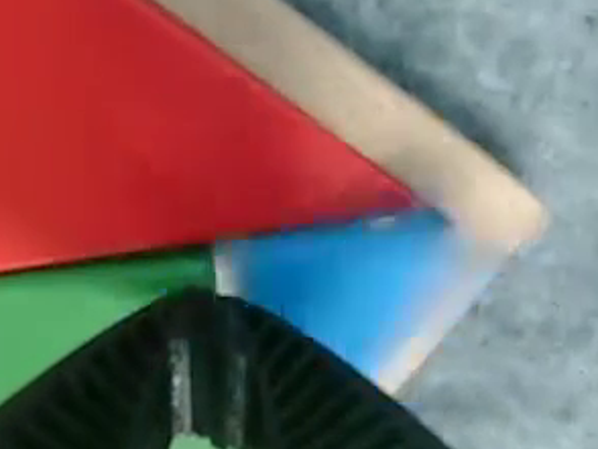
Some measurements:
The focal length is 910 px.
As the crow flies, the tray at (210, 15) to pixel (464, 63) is 0.036 metres.
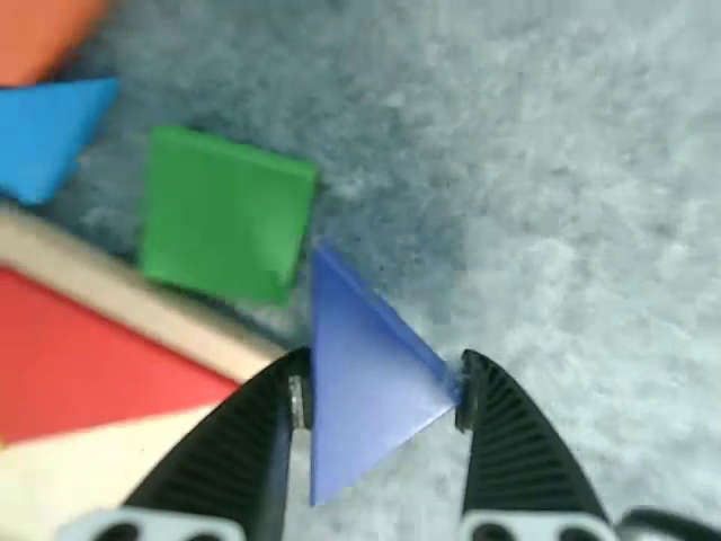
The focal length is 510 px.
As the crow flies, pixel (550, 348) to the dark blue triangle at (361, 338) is 0.055 metres.
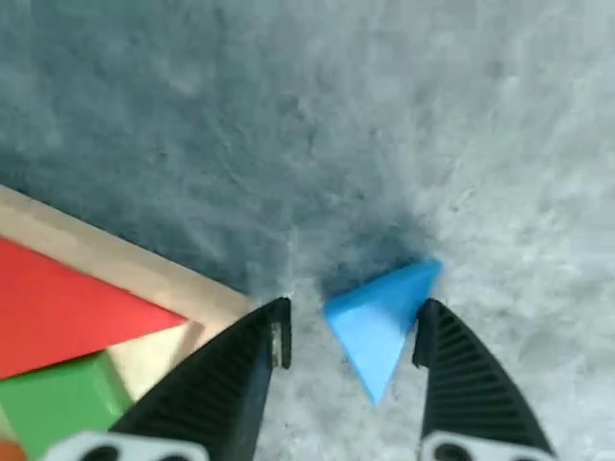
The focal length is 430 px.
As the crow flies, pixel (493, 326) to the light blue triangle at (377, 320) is 0.039 metres.
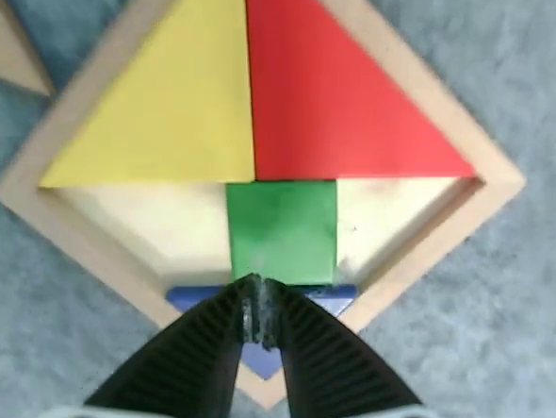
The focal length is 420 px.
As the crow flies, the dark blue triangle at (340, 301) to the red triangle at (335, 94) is 0.068 metres.
